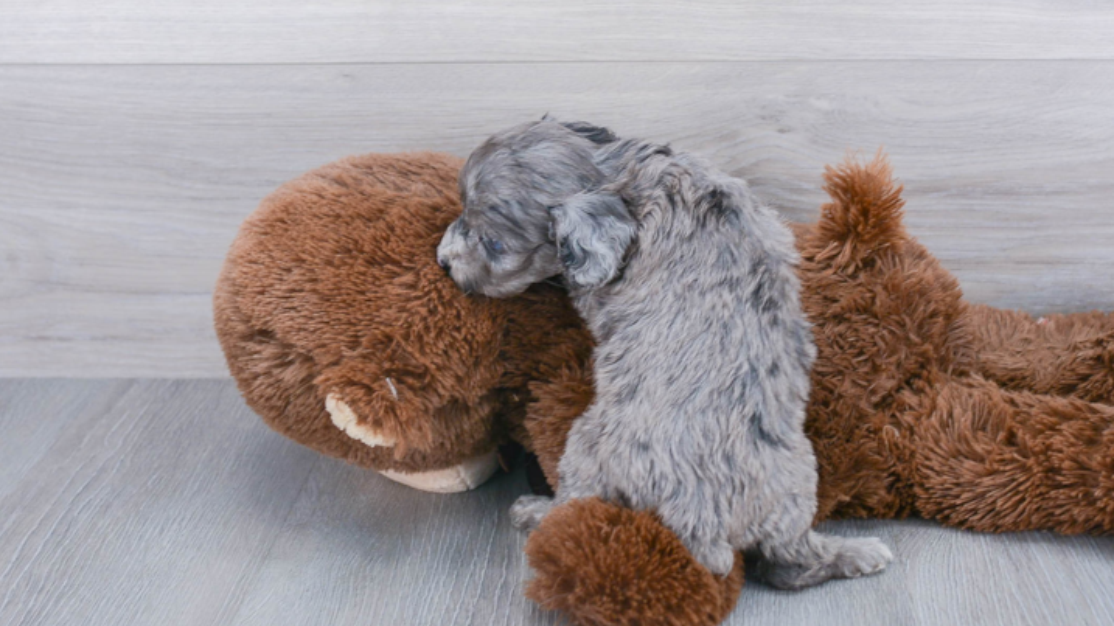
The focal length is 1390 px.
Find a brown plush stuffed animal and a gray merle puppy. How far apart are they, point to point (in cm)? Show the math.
Brown plush stuffed animal: at (867, 424), depth ≈ 73.7 cm
Gray merle puppy: at (665, 337), depth ≈ 65.1 cm
Gap across the image ≈ 11.6 cm
Depth gap = 73.7 − 65.1 = 8.6 cm
Distance = √(gap across the image² + depth gap²) = √(11.6² + 8.6²) = 14.4 cm
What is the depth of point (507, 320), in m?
0.717
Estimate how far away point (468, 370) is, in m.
0.703
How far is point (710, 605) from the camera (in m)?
0.641
